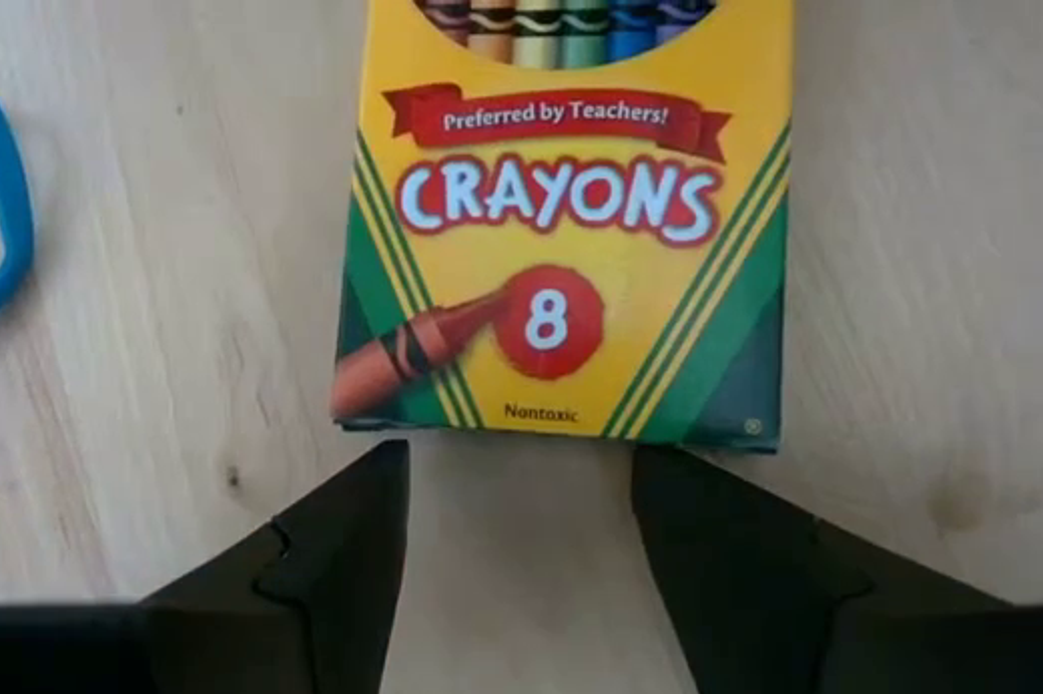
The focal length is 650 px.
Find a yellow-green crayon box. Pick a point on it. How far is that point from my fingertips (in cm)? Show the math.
Where the fingertips would meet: at (531, 468), depth ≈ 10.9 cm
Yellow-green crayon box: at (566, 227), depth ≈ 10.2 cm
Ahead = object depth - fingertip depth = 10.2 - 10.9 = -0.7 cm
Right of the fingertips ≈ 0.5 cm
Down from the fingertips ≈ -3.9 cm
Distance = √(ahead² + right² + down²) = √((-0.7)² + 0.5² + (-3.9)²) = 4.0 cm
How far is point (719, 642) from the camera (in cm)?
8.0
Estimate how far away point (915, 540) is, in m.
0.103
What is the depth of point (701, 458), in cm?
10.5
